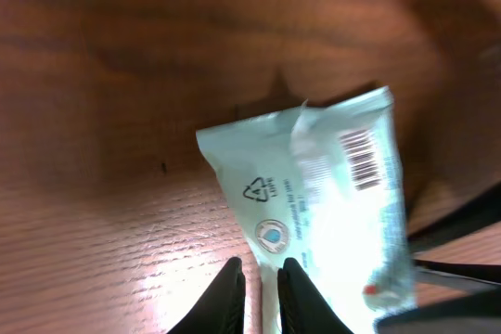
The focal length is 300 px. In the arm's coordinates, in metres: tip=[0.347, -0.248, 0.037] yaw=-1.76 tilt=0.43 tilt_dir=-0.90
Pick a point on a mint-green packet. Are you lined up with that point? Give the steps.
Mint-green packet: pixel (303, 160)
Where the gripper would land: (228, 228)
Offset right in the image ≈ 0.027 m
Offset up in the image ≈ 0.033 m
Image right, in the arm's axes = (cos(yaw), sin(yaw)) = (cos(-1.76), sin(-1.76)) = (-0.188, -0.982)
Image up, in the arm's axes = (-sin(yaw), cos(yaw)) = (0.982, -0.188)
Move = offset right * image right + offset up * image up = 0.027 * (-0.188, -0.982) + 0.033 * (0.982, -0.188) = (0.027, -0.033) m
Goal = tip + move = (0.347, -0.248) + (0.027, -0.033) = (0.374, -0.281) m
Length of the move = sqrt(0.027^2 + (-0.033)^2) = 0.043 m
Lined up (within 0.02 m)? 0.043 >= 0.02, so no
